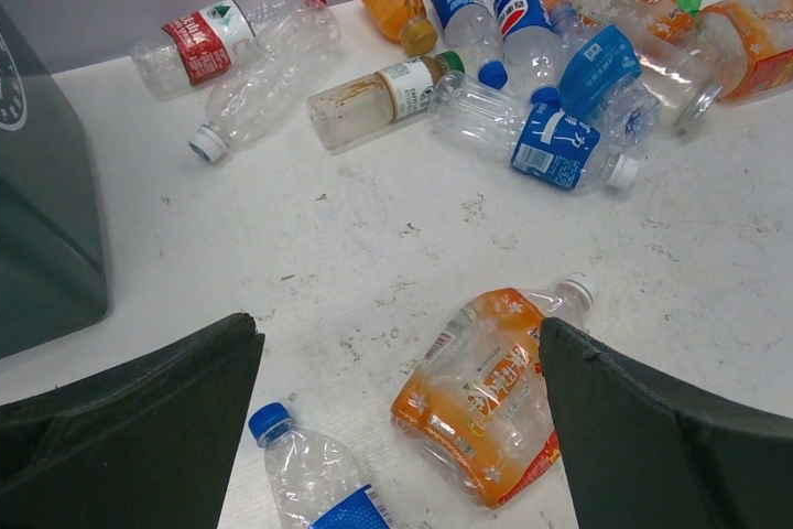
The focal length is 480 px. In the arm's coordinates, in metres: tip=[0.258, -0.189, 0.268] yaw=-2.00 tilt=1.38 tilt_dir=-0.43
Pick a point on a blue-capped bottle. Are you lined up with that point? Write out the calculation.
Blue-capped bottle: at (326, 496)
Spot straight below the gripper: (394, 445)
Error right in the image ≈ -0.046 m
Error up in the image ≈ -0.040 m
Image right, in the arm's axes = (cos(yaw), sin(yaw)) = (cos(-2.00), sin(-2.00)) = (-0.416, -0.909)
Image up, in the arm's axes = (-sin(yaw), cos(yaw)) = (0.909, -0.416)
Move = error right × image right + error up × image up = -0.046 × (-0.416, -0.909) + (-0.040) × (0.909, -0.416) = (-0.017, 0.058) m
Target = tip + move = (0.258, -0.189) + (-0.017, 0.058) = (0.241, -0.131) m
Length of the move = √((-0.017)² + 0.058²) = 0.060 m
Lined up (within 0.02 m)? 0.060 ≥ 0.02, so no
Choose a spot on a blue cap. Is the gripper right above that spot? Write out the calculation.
Blue cap: at (491, 76)
Spot straight below the gripper: (394, 445)
Error right in the image ≈ 0.093 m
Error up in the image ≈ 0.375 m
Image right, in the arm's axes = (cos(yaw), sin(yaw)) = (cos(-2.00), sin(-2.00)) = (-0.416, -0.909)
Image up, in the arm's axes = (-sin(yaw), cos(yaw)) = (0.909, -0.416)
Move = error right × image right + error up × image up = 0.093 × (-0.416, -0.909) + 0.375 × (0.909, -0.416) = (0.302, -0.241) m
Target = tip + move = (0.258, -0.189) + (0.302, -0.241) = (0.560, -0.430) m
Length of the move = √(0.302² + (-0.241)²) = 0.386 m
Lined up (within 0.02 m)? 0.386 ≥ 0.02, so no
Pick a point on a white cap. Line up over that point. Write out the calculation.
White cap: at (206, 142)
Spot straight below the gripper: (394, 445)
Error right in the image ≈ -0.194 m
Error up in the image ≈ 0.272 m
Image right, in the arm's axes = (cos(yaw), sin(yaw)) = (cos(-2.00), sin(-2.00)) = (-0.416, -0.909)
Image up, in the arm's axes = (-sin(yaw), cos(yaw)) = (0.909, -0.416)
Move = error right × image right + error up × image up = -0.194 × (-0.416, -0.909) + 0.272 × (0.909, -0.416) = (0.328, 0.063) m
Target = tip + move = (0.258, -0.189) + (0.328, 0.063) = (0.586, -0.126) m
Length of the move = √(0.328² + 0.063²) = 0.334 m
Lined up already (within 0.02 m)? 0.334 ≥ 0.02, so no
